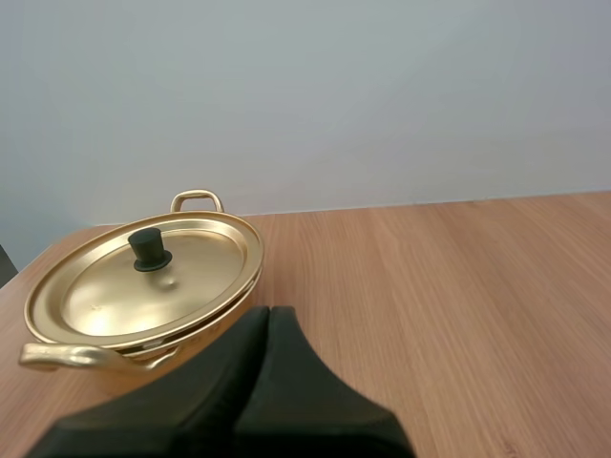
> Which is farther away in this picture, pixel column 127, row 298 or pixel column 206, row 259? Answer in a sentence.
The farther one is pixel column 206, row 259.
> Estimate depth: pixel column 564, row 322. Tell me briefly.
Maybe 297 millimeters.
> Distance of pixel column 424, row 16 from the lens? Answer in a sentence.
That's 385 millimeters.
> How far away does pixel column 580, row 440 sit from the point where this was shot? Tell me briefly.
About 217 millimeters.
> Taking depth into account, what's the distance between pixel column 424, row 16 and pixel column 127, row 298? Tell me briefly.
Best guess: 387 millimeters.
